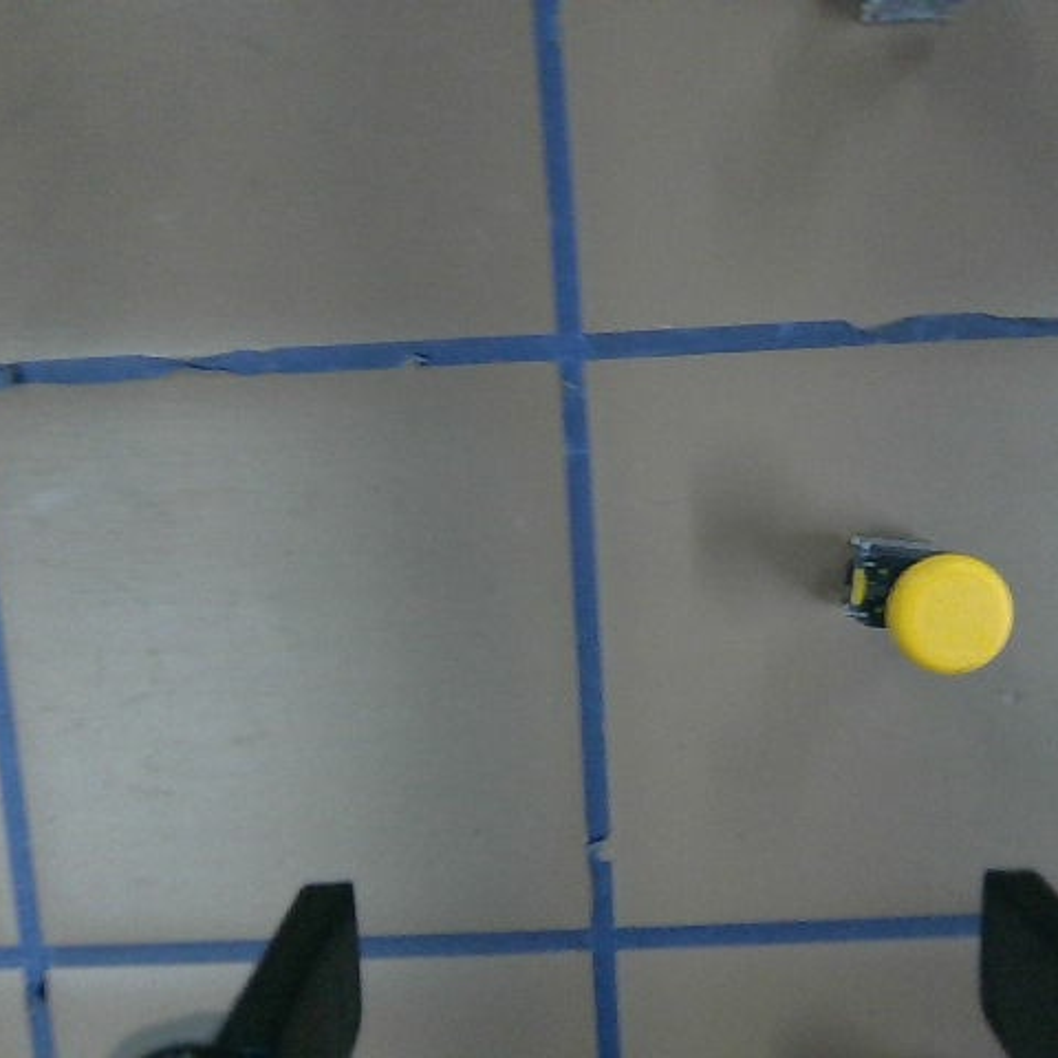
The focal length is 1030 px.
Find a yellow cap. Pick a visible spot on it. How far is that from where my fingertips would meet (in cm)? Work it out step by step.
Where the fingertips would meet: pixel (661, 898), depth ≈ 16.0 cm
Yellow cap: pixel (951, 605), depth ≈ 31.7 cm
Forward = object depth − fingertip depth = 31.7 − 16.0 = 15.7 cm
Right of the fingertips ≈ 10.1 cm
Down from the fingertips ≈ -3.4 cm
Straight-line distance = √(forward² + right² + down²) = √(15.7² + 10.1² + (-3.4)²) = 19.0 cm
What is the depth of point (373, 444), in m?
0.395
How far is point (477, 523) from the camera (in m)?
0.398
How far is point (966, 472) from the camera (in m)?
0.391
